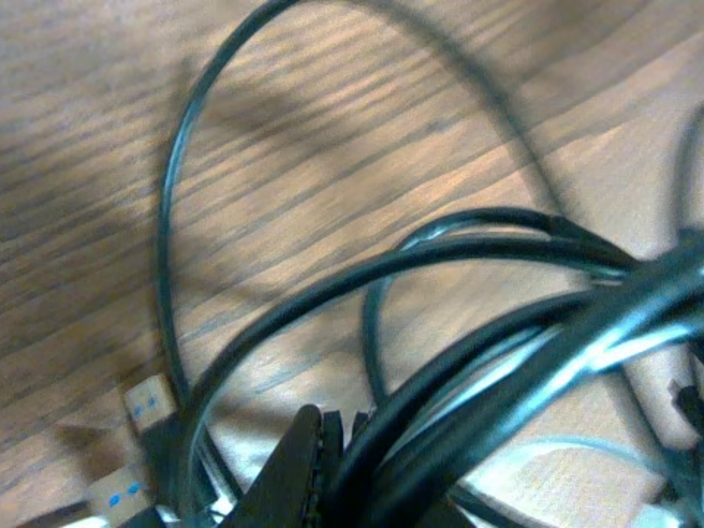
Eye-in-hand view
Seen from the camera, the point at x=251, y=442 lies at a depth of 15.4 cm.
The camera is separated from the point at x=163, y=508 by 13.9 cm.
The camera is separated from the point at x=116, y=500 by 13.6 cm.
The distance separating the point at x=251, y=442 and the point at x=116, y=500 is roughly 4.1 cm.
A straight line from the point at x=192, y=282 to the point at x=163, y=508 would be 6.8 cm long.
The point at x=275, y=414 appears at a camera distance of 15.8 cm.
In this image, the depth of the point at x=192, y=282 is roughly 15.4 cm.
The point at x=191, y=194 lies at a distance from the point at x=201, y=382 of about 6.1 cm.
